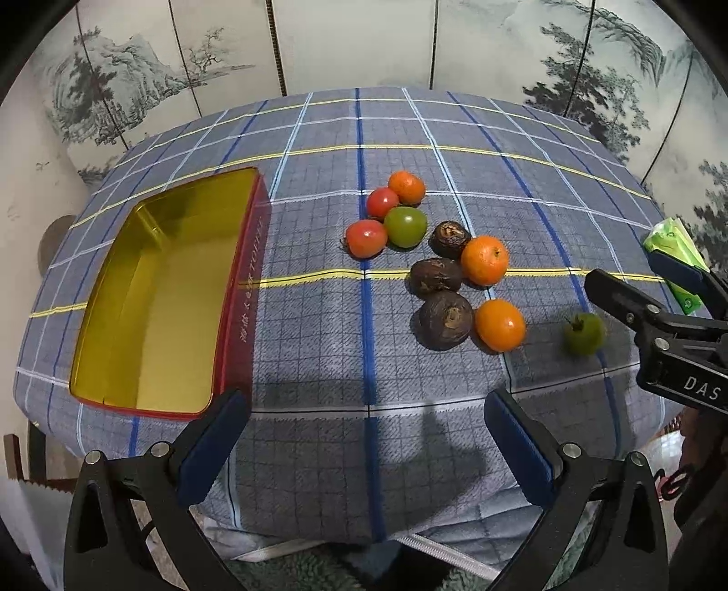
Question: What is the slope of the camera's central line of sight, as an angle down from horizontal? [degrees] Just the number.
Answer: 59

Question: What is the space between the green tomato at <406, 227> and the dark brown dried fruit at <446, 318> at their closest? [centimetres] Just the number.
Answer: 6.2

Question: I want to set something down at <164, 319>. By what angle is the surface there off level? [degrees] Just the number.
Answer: 0

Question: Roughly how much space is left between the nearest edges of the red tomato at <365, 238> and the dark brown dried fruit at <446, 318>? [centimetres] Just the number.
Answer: 6.5

